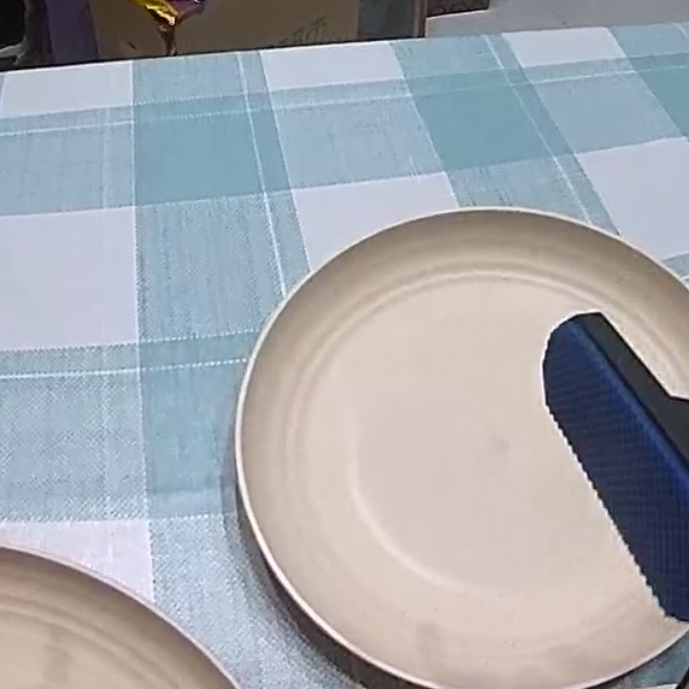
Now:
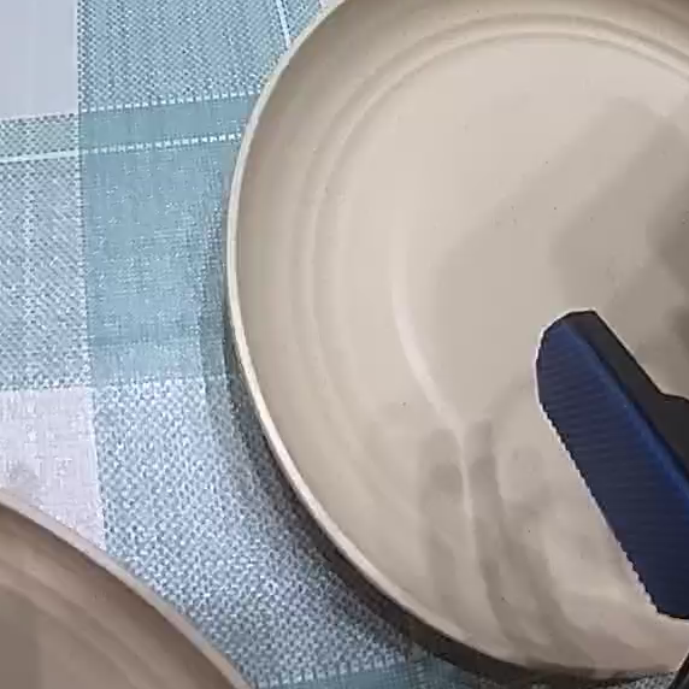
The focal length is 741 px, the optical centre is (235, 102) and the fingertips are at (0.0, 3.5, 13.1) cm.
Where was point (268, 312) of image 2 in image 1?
[262, 472]
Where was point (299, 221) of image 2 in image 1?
[287, 412]
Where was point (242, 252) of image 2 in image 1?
[245, 434]
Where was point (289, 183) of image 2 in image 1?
[282, 387]
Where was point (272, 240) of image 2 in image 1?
[268, 425]
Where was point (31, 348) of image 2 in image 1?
[109, 494]
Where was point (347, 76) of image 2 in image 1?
[326, 313]
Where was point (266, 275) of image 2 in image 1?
[262, 449]
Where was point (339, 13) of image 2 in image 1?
[321, 272]
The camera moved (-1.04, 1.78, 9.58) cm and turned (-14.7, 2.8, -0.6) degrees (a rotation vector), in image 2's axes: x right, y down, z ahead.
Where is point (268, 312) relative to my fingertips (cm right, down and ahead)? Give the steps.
In image 1: (262, 472)
Lens distortion: too large to triangulate
Estimated depth ≈ 15.1 cm
Right of the camera = (x - centre x) × depth / focal length = (268 - 235) × 15.1 / 741 = 0.7 cm
Down from the camera = (y - centre y) × depth / focal length = (312 - 102) × 15.1 / 741 = 4.3 cm
Offset = (right, down, depth) - fingertips = (0.7, 4.3, 15.1) - (0.0, 3.5, 13.1) = (0.7, 0.8, 2.0) cm
Would closing now pinch that exact spot? no
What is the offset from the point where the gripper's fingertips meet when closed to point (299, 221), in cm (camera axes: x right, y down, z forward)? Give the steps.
In image 1: (287, 412)
Lens distortion: significant, but it mostly cancels in the depth
Without the rotation = (287, 412) rotated by (14.7, -2.8, 0.6) degrees = (246, 206)
Disparity in x = 246 - 299 = -53 px
Pixels from centre = 246 - 235 = 11 px
Depth = (focal length × move right - pixels from centre × move ahead) / disparity = (741 × (-1.04) - 11 × 9.58) / (-53) = (-770.64 - 105.38) / (-53) = -876.02 / (-53) = 16.5 cm
Right of the camera = (x - centre x) × depth / focal length = (299 - 235) × 16.5 / 741 = 1.4 cm
Down from the camera = (y - centre y) × depth / focal length = (221 - 102) × 16.5 / 741 = 2.6 cm
Offset = (right, down, depth) - fingertips = (1.4, 2.6, 16.5) - (0.0, 3.5, 13.1) = (1.4, -0.9, 3.4) cm
Would closing now pinch that exact spot? no
